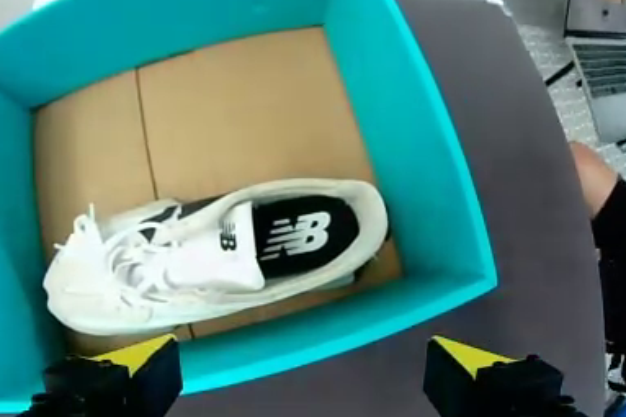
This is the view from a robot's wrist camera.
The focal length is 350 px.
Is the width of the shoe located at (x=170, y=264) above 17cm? No
